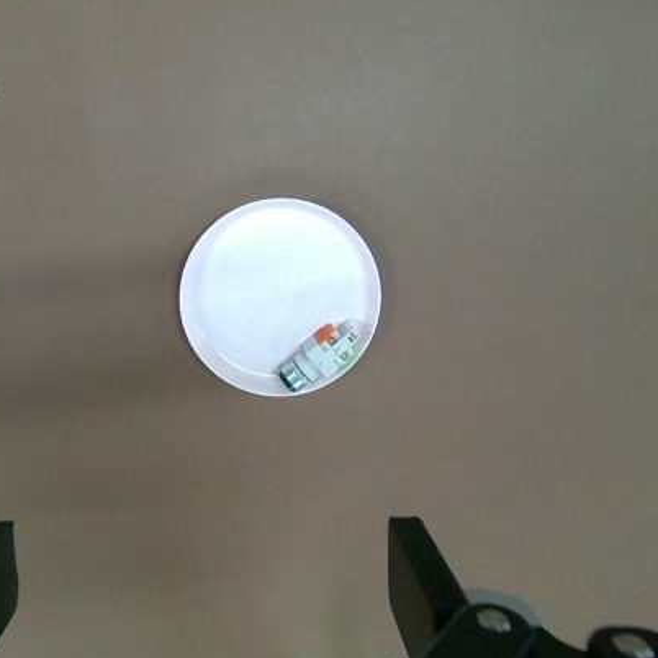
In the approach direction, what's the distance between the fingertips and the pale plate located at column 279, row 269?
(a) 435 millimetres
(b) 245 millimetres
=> (a)
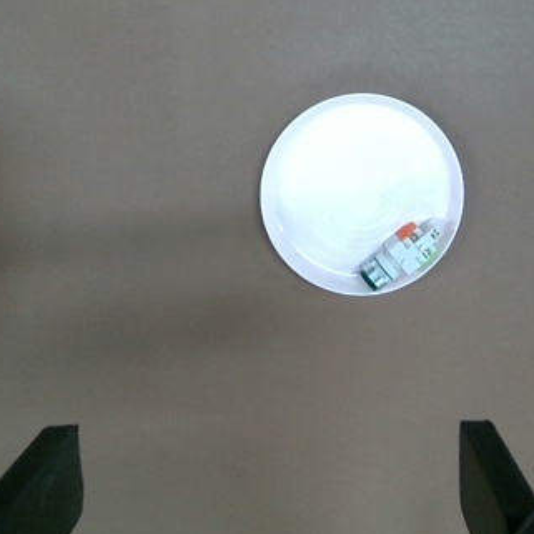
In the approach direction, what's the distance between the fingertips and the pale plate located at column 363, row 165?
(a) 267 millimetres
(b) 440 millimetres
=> (b)
